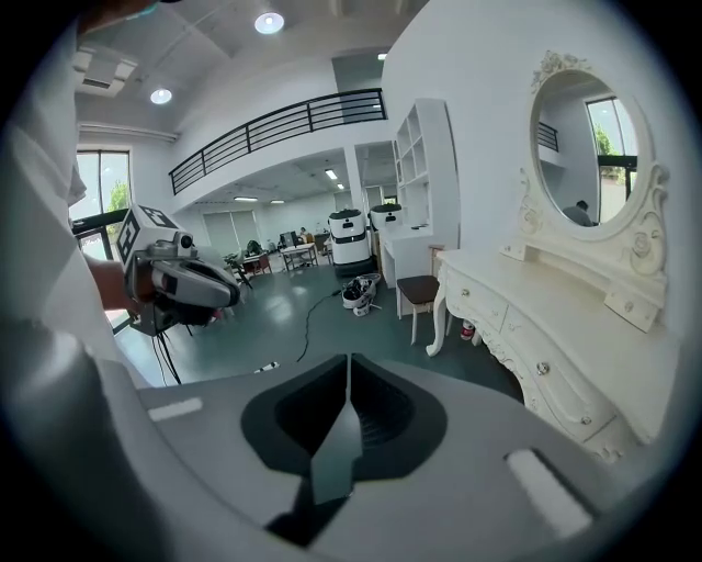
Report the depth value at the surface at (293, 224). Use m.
5.09 metres
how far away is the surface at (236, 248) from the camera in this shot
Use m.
4.87 metres
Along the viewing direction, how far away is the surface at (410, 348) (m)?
1.32 metres
